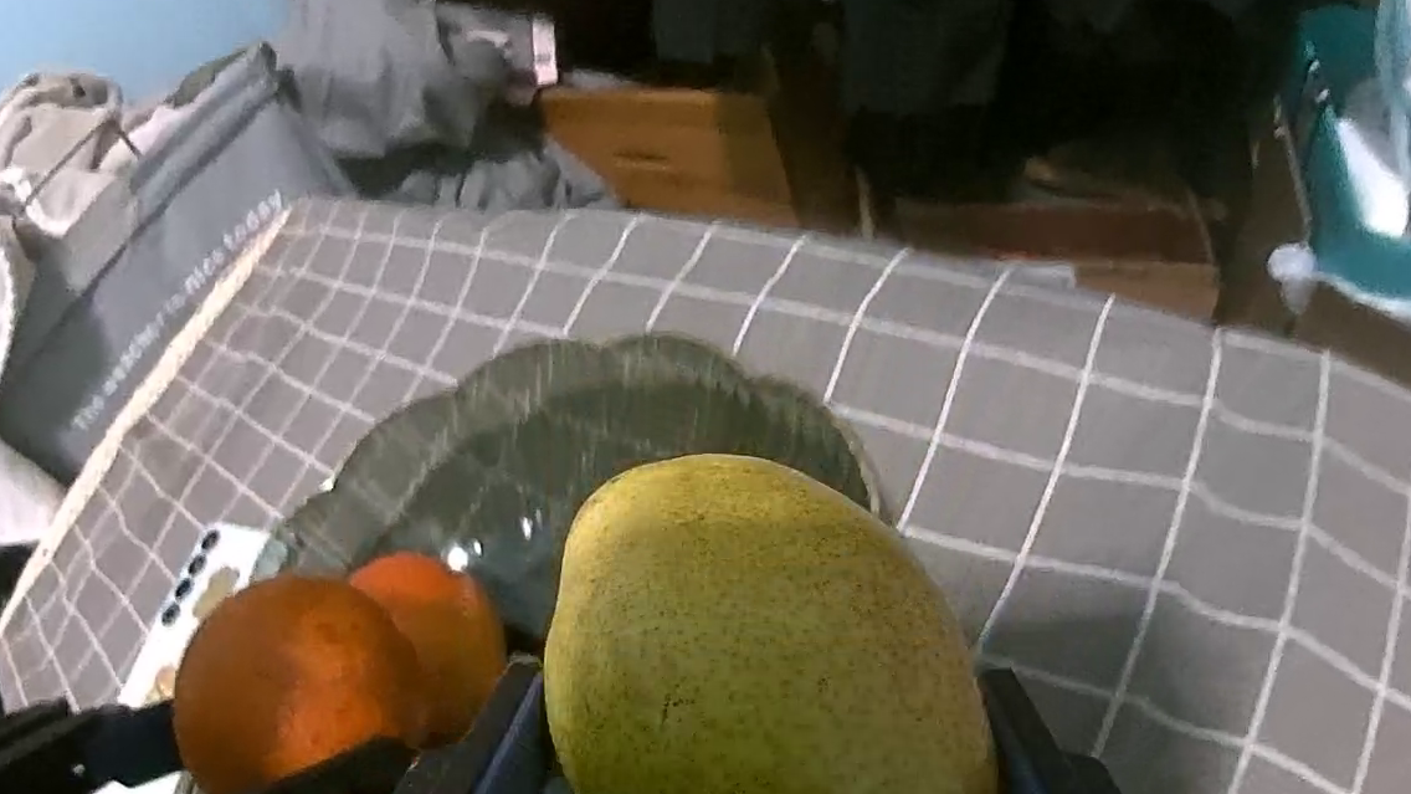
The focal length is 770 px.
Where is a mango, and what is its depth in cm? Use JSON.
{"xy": [768, 691], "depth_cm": 8.0}
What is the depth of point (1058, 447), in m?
0.218
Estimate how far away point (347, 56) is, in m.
0.580
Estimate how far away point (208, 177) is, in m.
0.405
